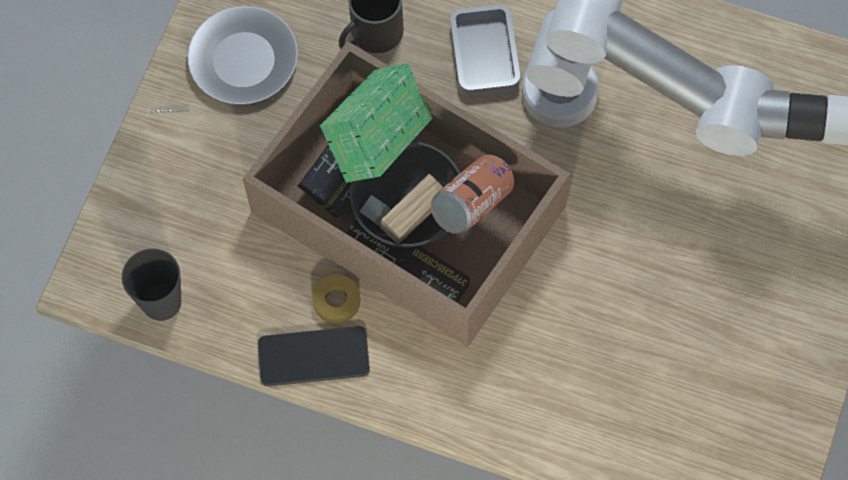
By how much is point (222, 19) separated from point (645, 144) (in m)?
0.666

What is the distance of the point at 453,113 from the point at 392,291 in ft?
0.879

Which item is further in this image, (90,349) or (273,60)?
(90,349)

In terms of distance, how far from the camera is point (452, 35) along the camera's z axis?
2.943m

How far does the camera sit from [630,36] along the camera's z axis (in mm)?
2659

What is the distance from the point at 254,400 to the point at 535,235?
0.851 metres

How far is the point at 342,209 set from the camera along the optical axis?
2.834 metres

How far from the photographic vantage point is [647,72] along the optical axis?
2.664m

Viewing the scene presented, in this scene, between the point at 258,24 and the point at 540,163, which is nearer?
the point at 540,163

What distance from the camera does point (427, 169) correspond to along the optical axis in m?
2.828

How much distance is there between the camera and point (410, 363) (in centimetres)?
277.5

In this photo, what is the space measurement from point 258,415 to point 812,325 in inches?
42.16

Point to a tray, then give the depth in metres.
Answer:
(485, 51), 2.955 metres

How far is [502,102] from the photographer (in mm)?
2926

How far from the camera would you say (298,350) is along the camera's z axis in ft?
9.108

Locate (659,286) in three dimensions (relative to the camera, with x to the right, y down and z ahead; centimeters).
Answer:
(33.8, 6.7, 281.2)

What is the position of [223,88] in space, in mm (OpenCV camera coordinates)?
(-300, -227, 2932)

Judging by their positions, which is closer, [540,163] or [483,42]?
[540,163]
